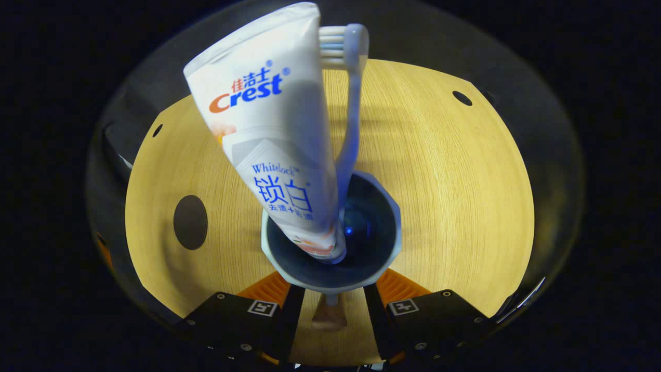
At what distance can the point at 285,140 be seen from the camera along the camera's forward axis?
1.85 inches

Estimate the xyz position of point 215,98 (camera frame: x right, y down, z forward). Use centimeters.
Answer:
(-3.6, -3.2, 3.6)

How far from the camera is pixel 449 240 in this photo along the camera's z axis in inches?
5.84

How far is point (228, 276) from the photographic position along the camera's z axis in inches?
5.82

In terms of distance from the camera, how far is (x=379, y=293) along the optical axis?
79 millimetres

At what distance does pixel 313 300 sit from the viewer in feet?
0.456

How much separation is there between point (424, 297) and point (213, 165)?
27.6 centimetres

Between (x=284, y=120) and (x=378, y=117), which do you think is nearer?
(x=284, y=120)

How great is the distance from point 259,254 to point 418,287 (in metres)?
0.158

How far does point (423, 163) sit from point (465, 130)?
0.435 ft

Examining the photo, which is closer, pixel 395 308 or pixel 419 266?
pixel 395 308

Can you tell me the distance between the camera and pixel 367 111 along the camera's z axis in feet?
0.676

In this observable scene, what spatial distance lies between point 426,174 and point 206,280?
33.1 cm

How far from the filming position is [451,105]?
0.209m

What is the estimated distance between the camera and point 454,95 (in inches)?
8.61

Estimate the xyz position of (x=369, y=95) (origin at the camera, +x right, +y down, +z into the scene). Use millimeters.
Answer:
(59, -158, 216)

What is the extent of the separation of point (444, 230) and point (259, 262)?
0.698 ft

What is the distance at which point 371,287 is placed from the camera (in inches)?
3.55

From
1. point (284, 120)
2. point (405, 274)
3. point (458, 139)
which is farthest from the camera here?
point (458, 139)

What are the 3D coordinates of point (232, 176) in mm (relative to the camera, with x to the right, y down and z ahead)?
(-125, -15, 187)

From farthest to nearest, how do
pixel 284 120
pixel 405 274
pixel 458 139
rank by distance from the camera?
pixel 458 139, pixel 405 274, pixel 284 120

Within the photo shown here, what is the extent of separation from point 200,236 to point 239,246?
69mm

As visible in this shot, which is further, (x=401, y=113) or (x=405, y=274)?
(x=401, y=113)
